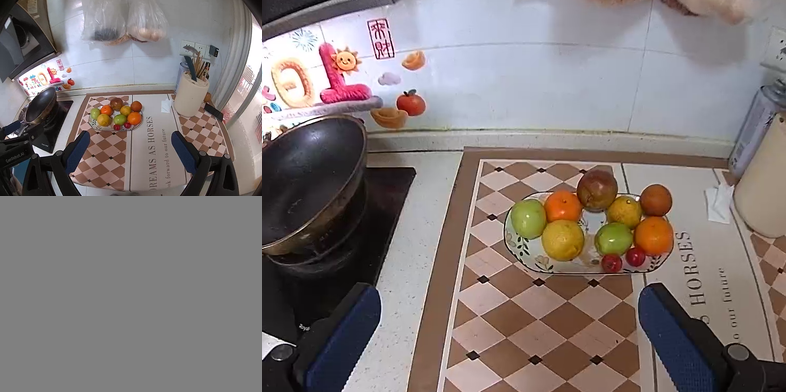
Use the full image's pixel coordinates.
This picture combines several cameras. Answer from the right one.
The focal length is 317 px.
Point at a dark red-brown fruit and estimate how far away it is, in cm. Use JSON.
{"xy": [597, 190], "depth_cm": 48.7}
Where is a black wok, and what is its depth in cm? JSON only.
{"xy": [297, 186], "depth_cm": 53.9}
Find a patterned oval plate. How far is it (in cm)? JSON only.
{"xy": [560, 267], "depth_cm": 46.9}
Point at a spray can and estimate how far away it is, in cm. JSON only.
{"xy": [758, 124], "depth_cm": 48.7}
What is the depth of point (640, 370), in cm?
35.9
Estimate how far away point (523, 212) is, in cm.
48.5
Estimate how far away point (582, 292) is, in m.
0.451
